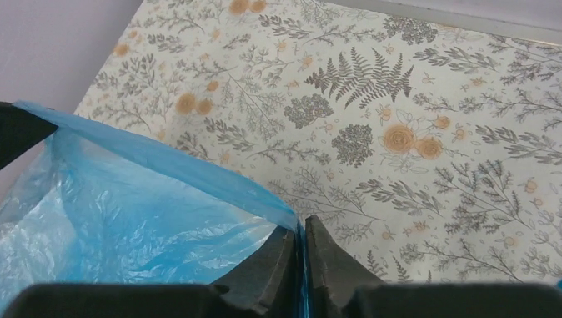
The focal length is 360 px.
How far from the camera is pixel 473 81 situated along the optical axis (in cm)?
45.3

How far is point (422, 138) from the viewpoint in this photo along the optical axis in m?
0.452

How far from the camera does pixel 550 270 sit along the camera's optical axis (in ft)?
1.155

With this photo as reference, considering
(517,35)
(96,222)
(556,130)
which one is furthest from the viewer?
(517,35)

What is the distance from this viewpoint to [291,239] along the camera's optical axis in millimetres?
112

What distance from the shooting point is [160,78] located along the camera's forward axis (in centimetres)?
66.7

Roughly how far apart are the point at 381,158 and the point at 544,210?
0.190 metres

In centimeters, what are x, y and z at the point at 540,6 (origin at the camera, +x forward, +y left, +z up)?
(42.6, -31.7, 18.6)

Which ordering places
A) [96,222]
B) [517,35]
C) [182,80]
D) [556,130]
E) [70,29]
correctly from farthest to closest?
[70,29] → [182,80] → [517,35] → [556,130] → [96,222]

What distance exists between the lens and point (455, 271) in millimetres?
385

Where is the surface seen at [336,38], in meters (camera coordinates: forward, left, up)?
(0.555, -0.085, 0.183)

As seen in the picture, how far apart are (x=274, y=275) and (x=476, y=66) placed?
18.79 inches

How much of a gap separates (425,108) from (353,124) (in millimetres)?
97

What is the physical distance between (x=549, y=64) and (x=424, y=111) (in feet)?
0.516

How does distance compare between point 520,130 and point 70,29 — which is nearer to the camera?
point 520,130

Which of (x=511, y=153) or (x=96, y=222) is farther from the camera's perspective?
(x=511, y=153)

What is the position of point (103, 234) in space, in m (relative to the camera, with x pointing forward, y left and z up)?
(0.234, 0.113, -0.048)

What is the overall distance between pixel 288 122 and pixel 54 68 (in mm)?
486

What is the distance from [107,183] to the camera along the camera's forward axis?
0.243 metres

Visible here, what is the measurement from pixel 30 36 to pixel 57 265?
58.9 cm

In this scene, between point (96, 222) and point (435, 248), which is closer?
point (96, 222)

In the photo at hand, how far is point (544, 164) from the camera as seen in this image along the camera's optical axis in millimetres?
389

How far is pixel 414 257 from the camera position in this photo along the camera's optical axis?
406mm
